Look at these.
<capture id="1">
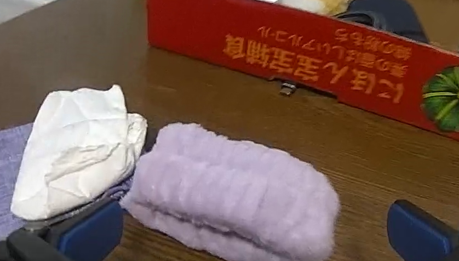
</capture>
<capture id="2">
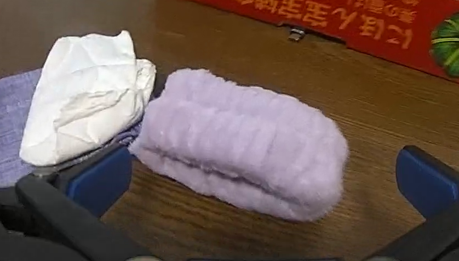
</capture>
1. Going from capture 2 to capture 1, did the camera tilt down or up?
Up.
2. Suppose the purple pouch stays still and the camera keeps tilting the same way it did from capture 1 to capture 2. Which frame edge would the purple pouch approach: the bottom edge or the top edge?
The top edge.
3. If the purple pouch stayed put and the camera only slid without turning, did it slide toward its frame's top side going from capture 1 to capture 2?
No.
